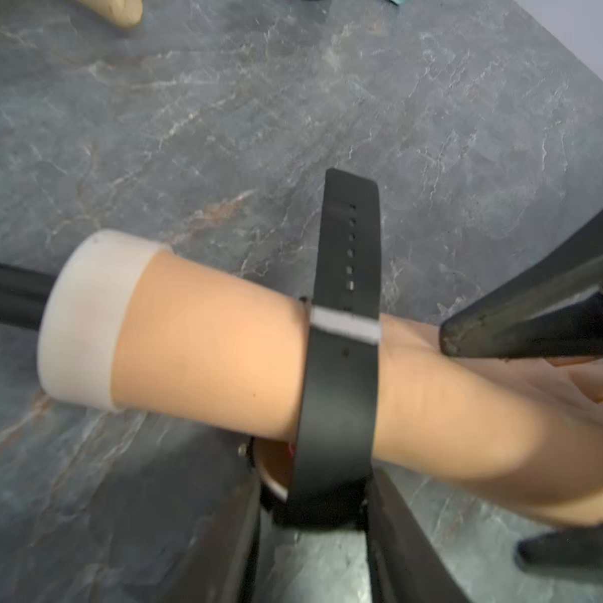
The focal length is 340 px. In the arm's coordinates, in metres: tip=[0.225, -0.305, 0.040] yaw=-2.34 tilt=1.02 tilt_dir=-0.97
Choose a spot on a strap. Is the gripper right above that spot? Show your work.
Strap: pixel (338, 400)
Where the gripper would land: (305, 488)
Gap right in the image ≈ 0.002 m
Gap up in the image ≈ 0.017 m
Image right, in the arm's axes = (cos(yaw), sin(yaw)) = (cos(-2.34), sin(-2.34)) = (-0.696, -0.718)
Image up, in the arm's axes = (-sin(yaw), cos(yaw)) = (0.718, -0.696)
Move = gap right * image right + gap up * image up = 0.002 * (-0.696, -0.718) + 0.017 * (0.718, -0.696) = (0.011, -0.013) m
Target = tip + move = (0.225, -0.305) + (0.011, -0.013) = (0.236, -0.318) m
Distance to move = sqrt(0.011^2 + (-0.013)^2) = 0.017 m
Lined up (within 0.02 m)? 0.017 < 0.02, so yes
